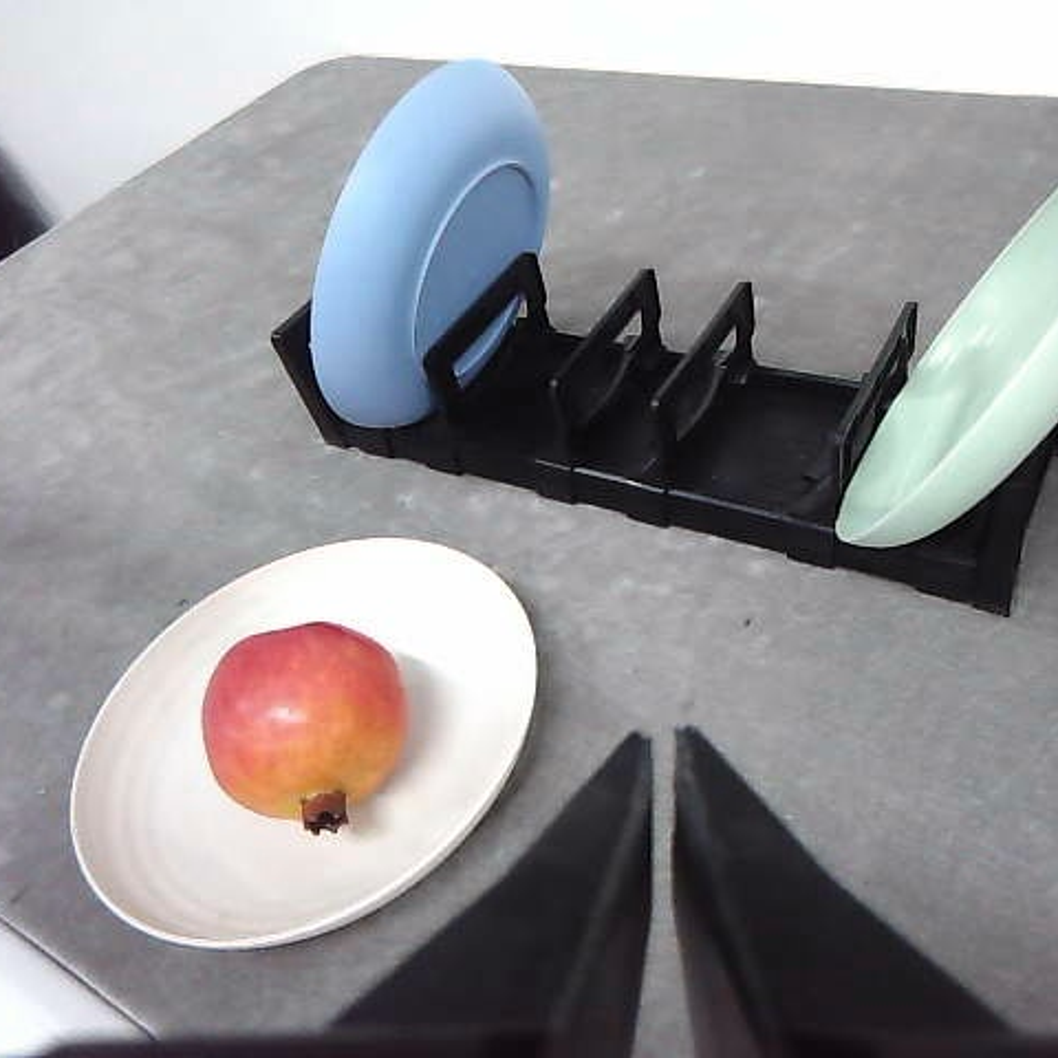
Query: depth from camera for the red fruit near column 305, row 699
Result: 38.2 cm
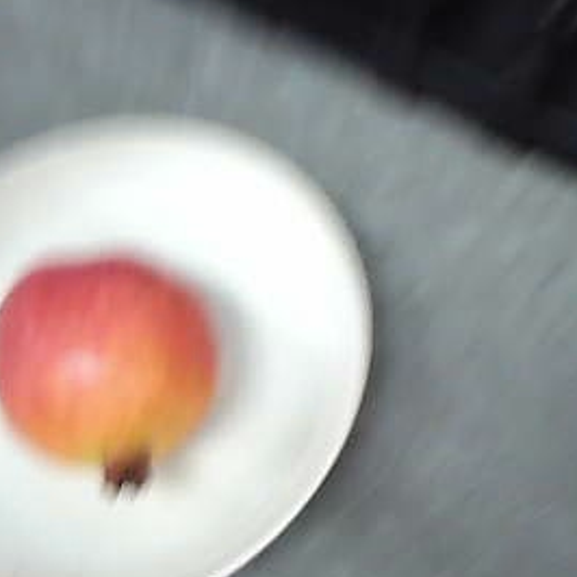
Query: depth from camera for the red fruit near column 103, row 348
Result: 32.1 cm
